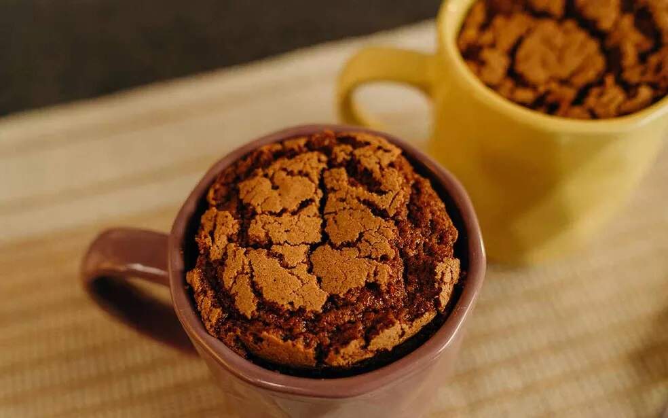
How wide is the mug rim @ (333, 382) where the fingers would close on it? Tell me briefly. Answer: About 0.080 m, judging by the image.
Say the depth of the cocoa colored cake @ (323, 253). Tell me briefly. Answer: Looks like 0.258 m.
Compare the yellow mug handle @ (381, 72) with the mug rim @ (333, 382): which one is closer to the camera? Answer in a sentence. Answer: The mug rim is closer to the camera.
